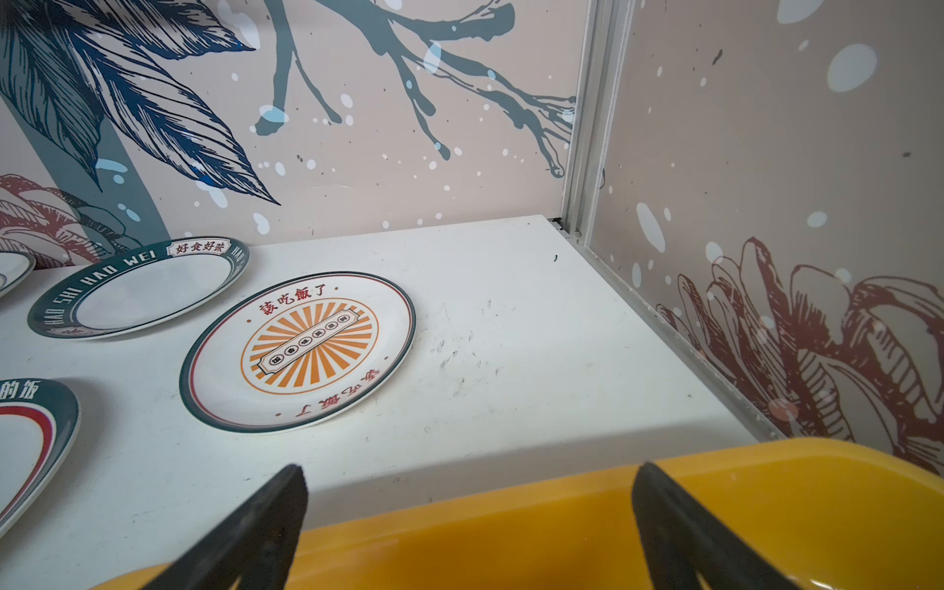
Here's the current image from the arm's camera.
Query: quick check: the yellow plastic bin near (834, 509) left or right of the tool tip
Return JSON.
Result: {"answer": "right"}
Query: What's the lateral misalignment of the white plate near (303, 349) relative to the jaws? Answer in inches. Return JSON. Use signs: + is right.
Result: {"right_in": -5.7}
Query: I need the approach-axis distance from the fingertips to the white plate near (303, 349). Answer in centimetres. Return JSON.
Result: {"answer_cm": 17.8}
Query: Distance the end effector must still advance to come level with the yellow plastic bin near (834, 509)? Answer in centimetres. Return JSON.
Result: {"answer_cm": 2.5}
